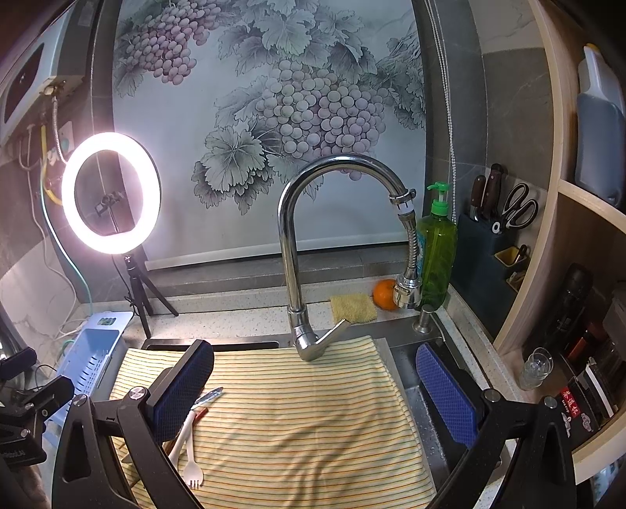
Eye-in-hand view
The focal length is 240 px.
is the camera less than 100 cm away from the point at (x=357, y=258)
1. Yes
2. No
1
Which one is closer to the lens, the point at (x=168, y=391) or the point at (x=342, y=214), in this image?
1. the point at (x=342, y=214)
2. the point at (x=168, y=391)
2
Figure out whether the point at (x=326, y=311) or the point at (x=353, y=378) is nearer the camera.
1. the point at (x=326, y=311)
2. the point at (x=353, y=378)
2
For this image, determine the depth of the point at (x=515, y=265).
1. 35.2 cm
2. 17.2 cm
1
